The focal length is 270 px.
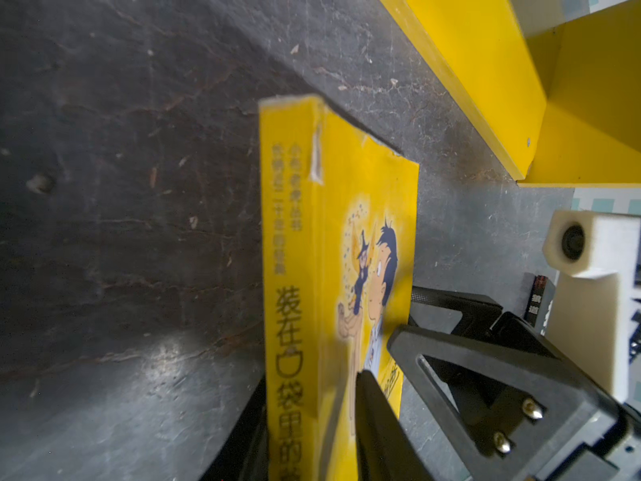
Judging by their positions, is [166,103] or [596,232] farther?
[596,232]

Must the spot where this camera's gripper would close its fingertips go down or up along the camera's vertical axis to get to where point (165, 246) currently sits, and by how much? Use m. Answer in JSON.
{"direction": "up", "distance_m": 0.046}

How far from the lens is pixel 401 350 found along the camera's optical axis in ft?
0.466

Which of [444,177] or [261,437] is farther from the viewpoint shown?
[444,177]

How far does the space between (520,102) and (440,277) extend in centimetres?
19.7

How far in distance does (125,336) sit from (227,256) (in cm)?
4.7

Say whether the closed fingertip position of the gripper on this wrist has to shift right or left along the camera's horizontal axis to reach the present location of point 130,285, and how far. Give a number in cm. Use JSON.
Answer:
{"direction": "left", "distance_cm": 7.1}

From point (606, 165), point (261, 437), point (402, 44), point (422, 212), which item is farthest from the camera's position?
point (606, 165)

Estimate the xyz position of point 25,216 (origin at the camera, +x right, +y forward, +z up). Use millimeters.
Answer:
(-91, 82, 7)

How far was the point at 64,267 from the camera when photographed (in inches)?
3.51

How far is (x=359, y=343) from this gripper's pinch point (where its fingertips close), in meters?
0.024

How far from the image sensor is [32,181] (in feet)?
0.268

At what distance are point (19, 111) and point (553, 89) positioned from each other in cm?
47.1

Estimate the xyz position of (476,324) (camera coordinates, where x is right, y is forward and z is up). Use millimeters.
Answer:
(109, 190, -55)

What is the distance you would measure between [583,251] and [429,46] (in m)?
0.147

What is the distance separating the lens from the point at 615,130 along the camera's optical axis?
0.912ft

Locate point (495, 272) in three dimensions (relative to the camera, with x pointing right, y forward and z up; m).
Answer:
(0.214, 0.332, -0.036)

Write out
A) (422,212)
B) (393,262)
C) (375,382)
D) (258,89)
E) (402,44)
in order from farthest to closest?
(422,212) → (402,44) → (393,262) → (258,89) → (375,382)

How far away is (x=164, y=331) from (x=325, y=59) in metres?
0.145

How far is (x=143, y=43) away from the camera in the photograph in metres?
0.093

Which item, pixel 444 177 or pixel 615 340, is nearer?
pixel 615 340

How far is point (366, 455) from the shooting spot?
6.9 centimetres

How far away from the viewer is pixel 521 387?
0.121 meters

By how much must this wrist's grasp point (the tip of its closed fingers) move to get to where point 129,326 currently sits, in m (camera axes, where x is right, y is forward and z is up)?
(-0.072, 0.008, 0.017)

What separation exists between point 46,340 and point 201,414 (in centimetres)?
6.8

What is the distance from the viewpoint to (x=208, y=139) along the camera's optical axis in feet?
0.364

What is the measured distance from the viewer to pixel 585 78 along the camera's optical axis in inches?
12.01
